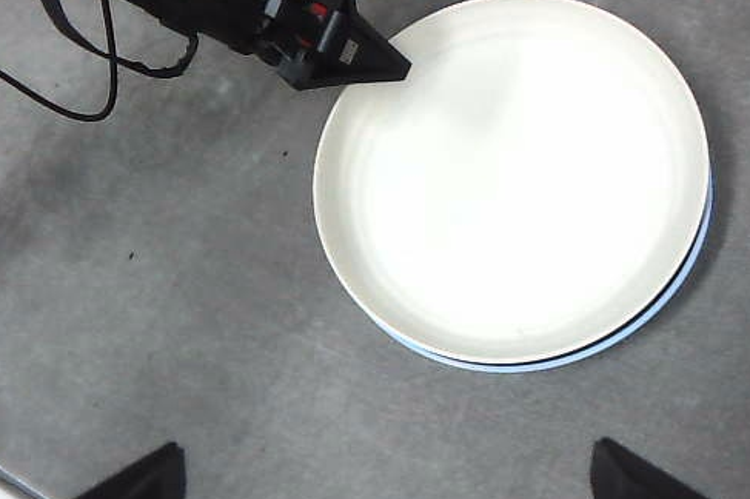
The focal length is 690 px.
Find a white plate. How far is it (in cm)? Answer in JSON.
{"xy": [510, 194], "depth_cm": 39.3}
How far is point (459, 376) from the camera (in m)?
0.369
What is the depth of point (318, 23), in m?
0.357
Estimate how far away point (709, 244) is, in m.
0.359
